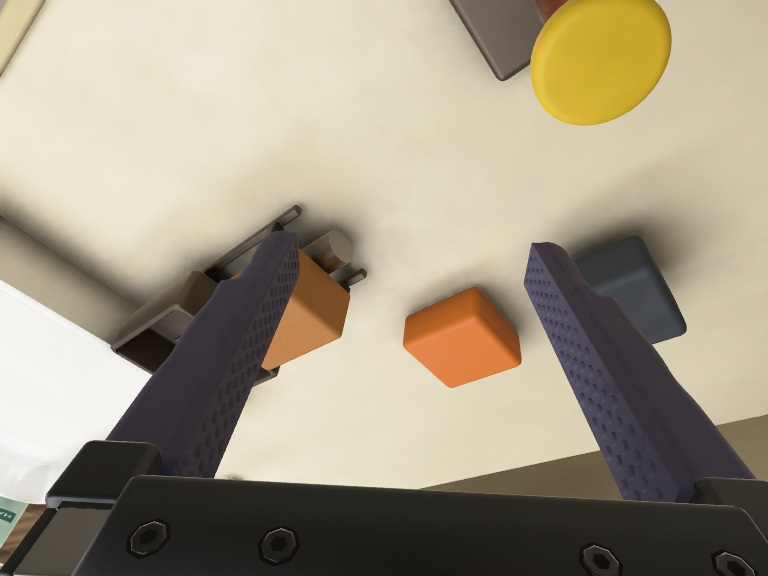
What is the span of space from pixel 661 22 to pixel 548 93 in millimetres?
37

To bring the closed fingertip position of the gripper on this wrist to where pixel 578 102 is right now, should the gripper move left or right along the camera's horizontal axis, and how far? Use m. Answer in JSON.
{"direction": "right", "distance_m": 0.059}

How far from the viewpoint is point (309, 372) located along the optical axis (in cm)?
66.2

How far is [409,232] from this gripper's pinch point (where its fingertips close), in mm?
306

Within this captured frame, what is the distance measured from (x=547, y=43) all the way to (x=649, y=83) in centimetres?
3.8

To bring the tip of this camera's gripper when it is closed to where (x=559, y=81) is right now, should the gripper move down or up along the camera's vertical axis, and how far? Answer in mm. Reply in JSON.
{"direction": "up", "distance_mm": 61}

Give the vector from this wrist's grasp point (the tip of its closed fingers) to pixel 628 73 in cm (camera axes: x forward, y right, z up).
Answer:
(-1.0, 7.2, 6.2)

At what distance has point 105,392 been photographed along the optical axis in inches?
29.64

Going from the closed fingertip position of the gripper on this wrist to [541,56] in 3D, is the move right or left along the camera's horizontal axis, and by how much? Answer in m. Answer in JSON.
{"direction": "right", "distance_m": 0.043}

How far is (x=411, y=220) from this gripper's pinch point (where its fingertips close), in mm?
297

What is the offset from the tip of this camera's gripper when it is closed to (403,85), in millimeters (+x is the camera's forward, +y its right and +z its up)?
(201, 5, 149)

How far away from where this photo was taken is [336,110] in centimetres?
38.9

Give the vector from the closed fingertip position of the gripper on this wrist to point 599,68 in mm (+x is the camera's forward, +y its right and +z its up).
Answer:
(-10, 62, 63)

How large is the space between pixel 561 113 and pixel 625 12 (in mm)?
35

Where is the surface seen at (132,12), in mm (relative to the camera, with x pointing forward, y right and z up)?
(353, -190, 208)

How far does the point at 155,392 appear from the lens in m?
0.090

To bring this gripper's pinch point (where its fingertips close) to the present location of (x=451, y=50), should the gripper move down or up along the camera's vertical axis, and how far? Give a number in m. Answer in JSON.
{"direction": "up", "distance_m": 0.165}

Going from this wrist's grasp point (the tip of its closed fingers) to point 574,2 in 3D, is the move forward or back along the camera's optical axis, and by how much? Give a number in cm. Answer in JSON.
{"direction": "back", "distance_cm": 1.8}

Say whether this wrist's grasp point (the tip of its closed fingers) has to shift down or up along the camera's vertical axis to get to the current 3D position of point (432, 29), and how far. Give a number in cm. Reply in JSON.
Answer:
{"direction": "up", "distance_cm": 17.6}

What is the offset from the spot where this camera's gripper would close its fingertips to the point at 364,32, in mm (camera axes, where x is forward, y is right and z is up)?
(178, -25, 178)
